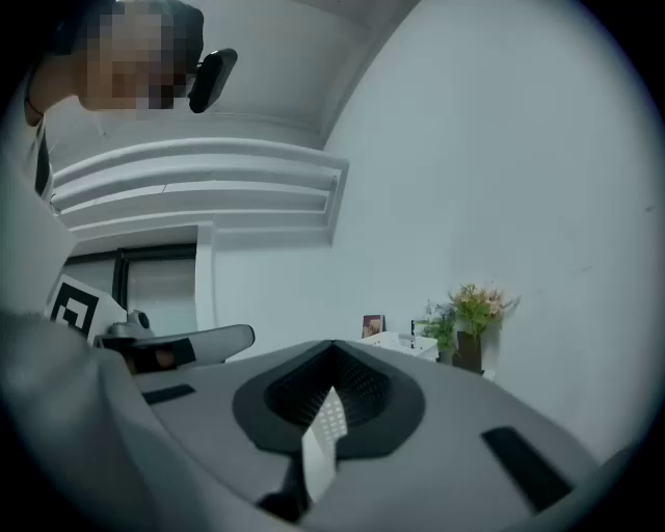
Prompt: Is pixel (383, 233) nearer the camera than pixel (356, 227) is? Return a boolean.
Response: True

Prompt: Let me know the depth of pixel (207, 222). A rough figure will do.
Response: 912 mm.

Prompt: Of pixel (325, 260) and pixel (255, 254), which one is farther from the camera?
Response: Pixel (325, 260).

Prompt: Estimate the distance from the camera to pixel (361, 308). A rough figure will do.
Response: 1030 mm.

